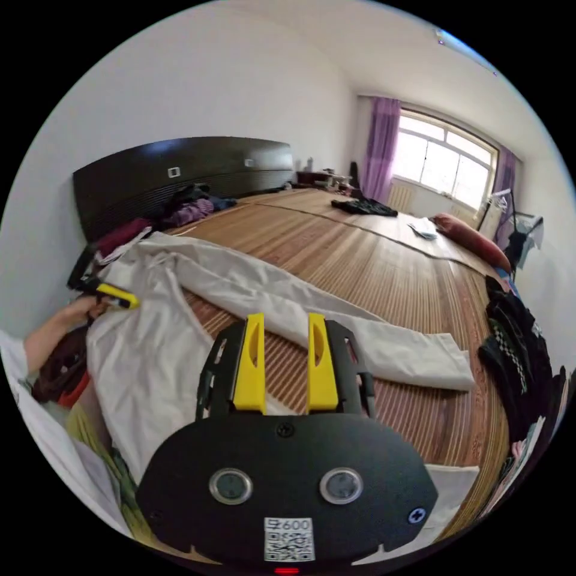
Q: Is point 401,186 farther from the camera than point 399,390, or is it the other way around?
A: point 401,186
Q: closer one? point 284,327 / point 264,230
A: point 284,327
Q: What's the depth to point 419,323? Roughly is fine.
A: 0.32 m
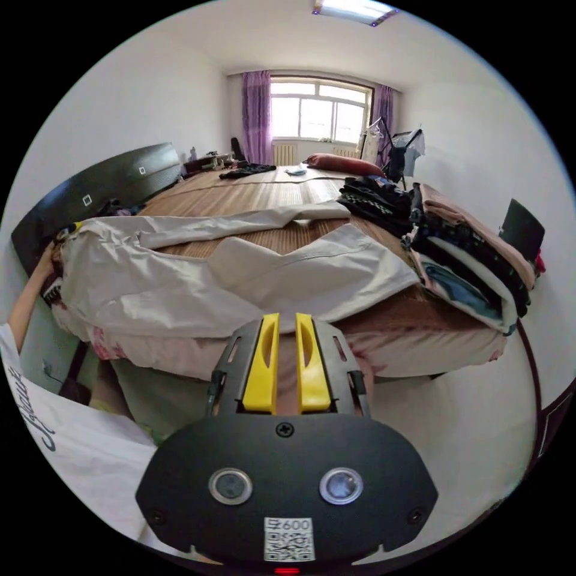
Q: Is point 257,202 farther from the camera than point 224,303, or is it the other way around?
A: point 257,202
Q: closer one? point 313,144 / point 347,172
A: point 347,172
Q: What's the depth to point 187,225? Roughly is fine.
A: 0.58 m
